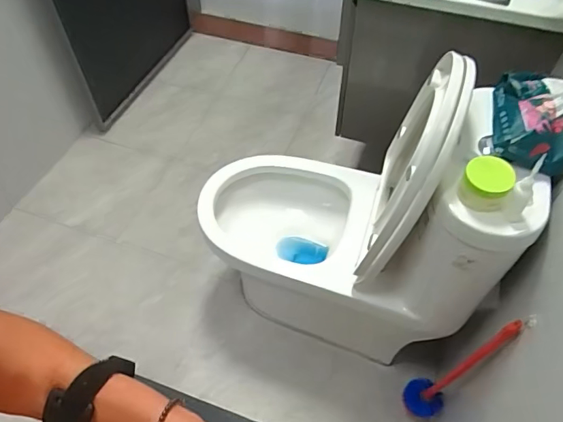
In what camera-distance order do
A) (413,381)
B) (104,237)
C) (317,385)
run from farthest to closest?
(104,237) → (317,385) → (413,381)

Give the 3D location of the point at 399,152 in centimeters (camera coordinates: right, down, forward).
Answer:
(27.6, -13.7, 107.5)

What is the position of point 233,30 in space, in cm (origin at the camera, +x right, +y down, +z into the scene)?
(-24.7, -93.8, 239.9)

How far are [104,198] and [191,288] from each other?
0.493 m

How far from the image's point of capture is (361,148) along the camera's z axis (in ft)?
5.973

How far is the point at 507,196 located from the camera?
2.271 ft

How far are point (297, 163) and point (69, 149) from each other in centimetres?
102.5

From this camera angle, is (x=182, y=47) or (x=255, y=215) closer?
(x=255, y=215)

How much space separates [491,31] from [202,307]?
1083mm

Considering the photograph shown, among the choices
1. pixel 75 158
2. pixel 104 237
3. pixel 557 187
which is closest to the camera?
pixel 557 187

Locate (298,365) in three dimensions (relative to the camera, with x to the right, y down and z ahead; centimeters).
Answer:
(4.9, 44.4, 132.1)

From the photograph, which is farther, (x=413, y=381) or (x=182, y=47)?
(x=182, y=47)

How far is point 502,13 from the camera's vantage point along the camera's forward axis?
0.977 metres

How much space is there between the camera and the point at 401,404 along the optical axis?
121.1 centimetres

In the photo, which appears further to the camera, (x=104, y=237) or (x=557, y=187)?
(x=104, y=237)

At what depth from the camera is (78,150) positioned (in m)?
1.804

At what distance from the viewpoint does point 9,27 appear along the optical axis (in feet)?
4.798

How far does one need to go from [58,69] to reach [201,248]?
2.661 feet

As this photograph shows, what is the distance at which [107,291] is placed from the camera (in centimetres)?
150.0

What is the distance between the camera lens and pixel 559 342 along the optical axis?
87.4cm

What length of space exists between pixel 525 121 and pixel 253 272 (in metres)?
0.634

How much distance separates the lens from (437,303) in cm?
91.3

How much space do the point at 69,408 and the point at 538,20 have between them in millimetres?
1091
